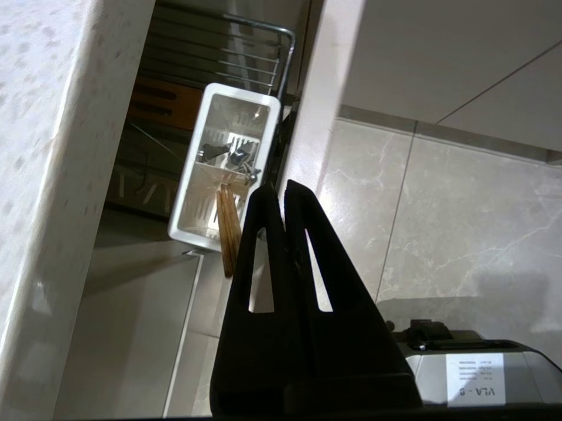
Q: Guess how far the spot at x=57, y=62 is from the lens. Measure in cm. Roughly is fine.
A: Looks like 11 centimetres.
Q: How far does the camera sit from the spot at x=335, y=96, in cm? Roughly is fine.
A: About 18 centimetres.
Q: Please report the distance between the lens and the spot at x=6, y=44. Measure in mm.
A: 112 millimetres, roughly.
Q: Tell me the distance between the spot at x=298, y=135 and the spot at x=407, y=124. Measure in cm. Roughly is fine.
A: 84 centimetres or so.
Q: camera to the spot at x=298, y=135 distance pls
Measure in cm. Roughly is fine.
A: Approximately 18 centimetres.
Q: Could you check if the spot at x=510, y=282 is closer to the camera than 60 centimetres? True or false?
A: False
